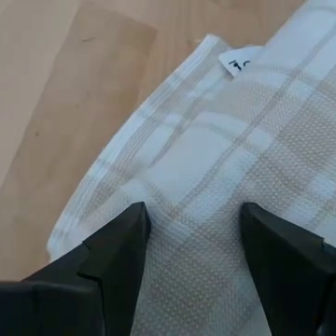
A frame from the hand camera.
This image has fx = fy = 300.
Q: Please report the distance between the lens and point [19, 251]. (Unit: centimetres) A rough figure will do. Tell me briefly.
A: Relative to the camera, point [19, 251] sits at a depth of 12 cm.
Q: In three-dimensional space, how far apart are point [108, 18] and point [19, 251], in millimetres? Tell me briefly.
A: Straight-line distance, point [108, 18] to point [19, 251]: 128 mm.
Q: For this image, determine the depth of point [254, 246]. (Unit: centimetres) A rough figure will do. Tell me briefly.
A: The estimated depth of point [254, 246] from the camera is 9 cm.
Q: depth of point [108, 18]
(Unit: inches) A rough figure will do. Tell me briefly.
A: From the lens, point [108, 18] is about 7 in away.
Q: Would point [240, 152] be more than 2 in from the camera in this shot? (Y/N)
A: Y
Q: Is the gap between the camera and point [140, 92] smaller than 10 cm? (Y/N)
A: N
